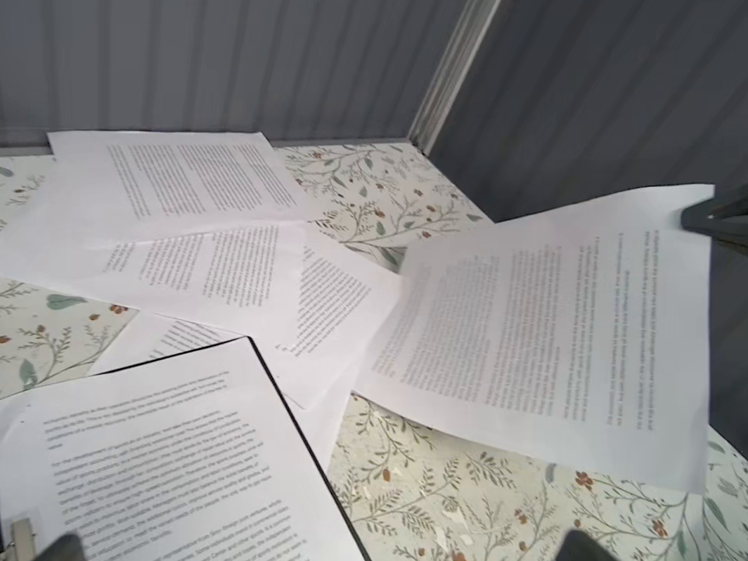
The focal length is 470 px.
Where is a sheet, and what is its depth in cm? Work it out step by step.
Pixel: (541, 342)
Edge pixels: (379, 333), (707, 338)
Size in the image = √((707 - 379)² + (338 - 333)²) = 328 px
Actual size ≈ 28.7 cm
Distance = focal length × actual size / size in the image = 470 × 28.7 / 328 = 41.1 cm
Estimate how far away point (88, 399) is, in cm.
36.7
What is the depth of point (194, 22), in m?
0.590
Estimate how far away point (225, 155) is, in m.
0.669
